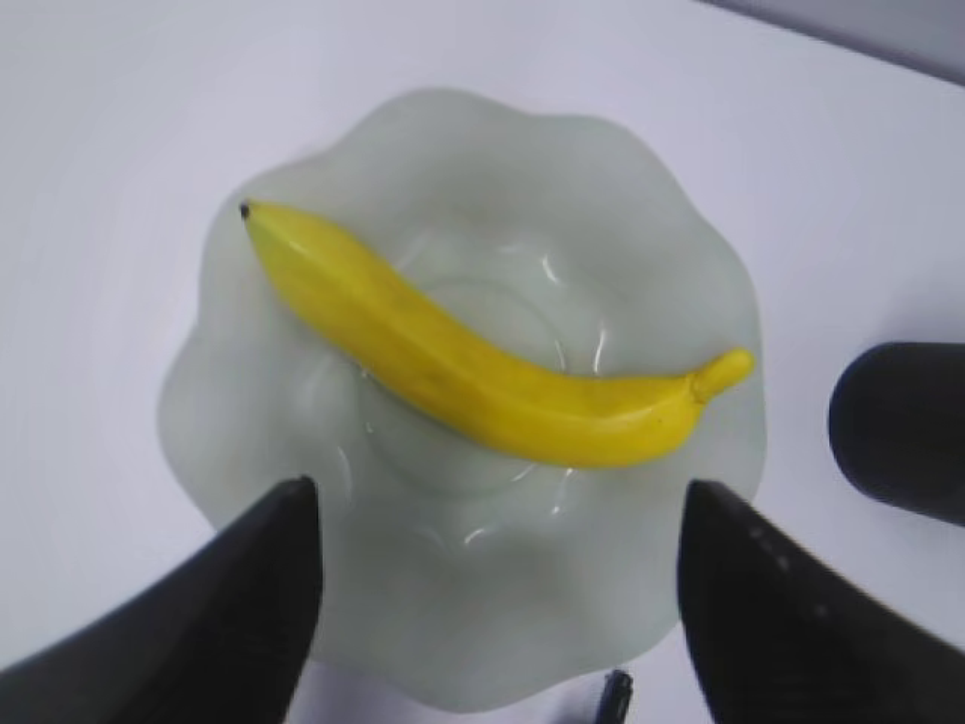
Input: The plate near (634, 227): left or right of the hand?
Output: Right.
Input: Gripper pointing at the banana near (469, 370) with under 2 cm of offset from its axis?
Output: No.
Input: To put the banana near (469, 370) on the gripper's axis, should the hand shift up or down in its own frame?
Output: Down.
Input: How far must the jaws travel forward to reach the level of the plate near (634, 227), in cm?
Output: 18.5 cm.
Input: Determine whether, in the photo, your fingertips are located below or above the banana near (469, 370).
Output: Below.
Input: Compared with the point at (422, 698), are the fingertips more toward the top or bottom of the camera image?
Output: Top.
